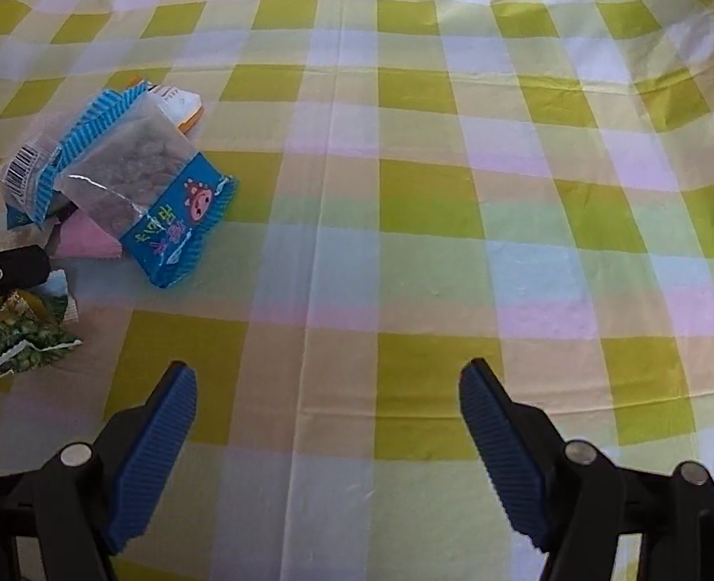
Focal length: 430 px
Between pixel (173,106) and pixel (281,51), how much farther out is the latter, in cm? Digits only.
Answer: 7.3
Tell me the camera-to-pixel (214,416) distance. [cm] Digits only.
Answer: 16.2
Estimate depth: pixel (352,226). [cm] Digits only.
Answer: 21.8
